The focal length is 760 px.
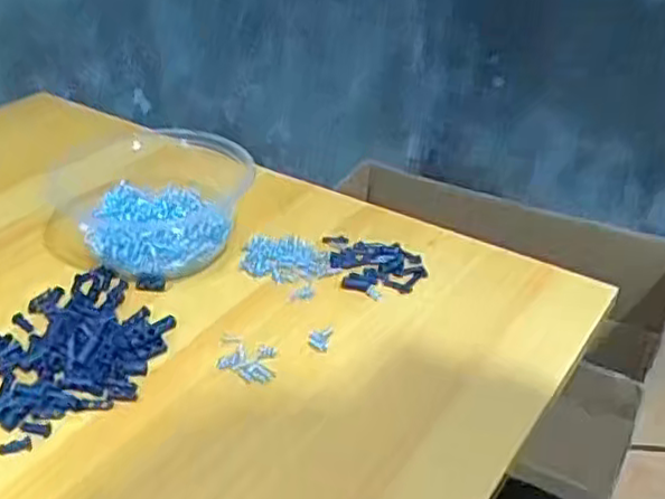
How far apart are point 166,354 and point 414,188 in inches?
25.60

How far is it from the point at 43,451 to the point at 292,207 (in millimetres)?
306

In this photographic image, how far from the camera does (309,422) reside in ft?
1.346

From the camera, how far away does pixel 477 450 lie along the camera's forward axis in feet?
1.294

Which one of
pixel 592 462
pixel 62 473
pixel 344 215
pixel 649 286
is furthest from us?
pixel 649 286

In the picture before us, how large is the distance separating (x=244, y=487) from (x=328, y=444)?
0.049 m

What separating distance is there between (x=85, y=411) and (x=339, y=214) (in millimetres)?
279

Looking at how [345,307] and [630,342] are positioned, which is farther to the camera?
[630,342]

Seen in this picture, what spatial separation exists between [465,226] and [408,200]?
0.105 meters

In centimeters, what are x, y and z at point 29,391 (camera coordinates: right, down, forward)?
(-16.8, 7.8, 41.5)

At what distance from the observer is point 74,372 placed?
424mm

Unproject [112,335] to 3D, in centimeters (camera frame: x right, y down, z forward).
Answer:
(-13.1, 5.1, 44.7)

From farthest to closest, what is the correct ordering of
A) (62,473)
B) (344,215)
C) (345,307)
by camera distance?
(344,215)
(345,307)
(62,473)

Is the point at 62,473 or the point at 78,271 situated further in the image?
the point at 78,271

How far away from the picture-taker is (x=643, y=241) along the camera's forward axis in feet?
3.086

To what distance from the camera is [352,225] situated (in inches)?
24.30

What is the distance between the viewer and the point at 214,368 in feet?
1.436

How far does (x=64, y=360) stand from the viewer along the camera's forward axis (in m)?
0.431

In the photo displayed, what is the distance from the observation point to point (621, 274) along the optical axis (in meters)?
0.985

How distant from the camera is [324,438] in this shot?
0.401 metres

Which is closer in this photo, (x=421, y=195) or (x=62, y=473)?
(x=62, y=473)

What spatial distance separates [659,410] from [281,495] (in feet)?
3.033

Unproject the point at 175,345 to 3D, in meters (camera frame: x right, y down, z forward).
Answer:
(-0.095, 0.058, 0.455)
